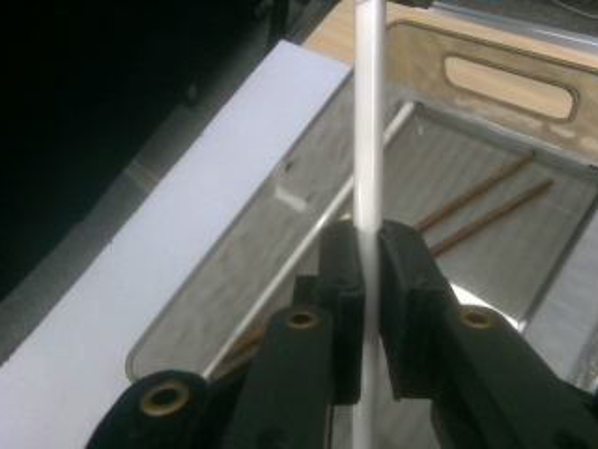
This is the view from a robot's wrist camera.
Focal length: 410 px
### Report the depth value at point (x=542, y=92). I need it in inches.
8.8 in

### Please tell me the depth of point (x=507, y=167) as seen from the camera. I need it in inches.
10.2 in

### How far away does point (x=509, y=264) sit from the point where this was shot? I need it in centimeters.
23.7 cm

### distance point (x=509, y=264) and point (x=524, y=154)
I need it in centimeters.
7.9 cm

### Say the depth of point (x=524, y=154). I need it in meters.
0.260 m

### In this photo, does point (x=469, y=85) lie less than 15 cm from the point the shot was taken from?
no

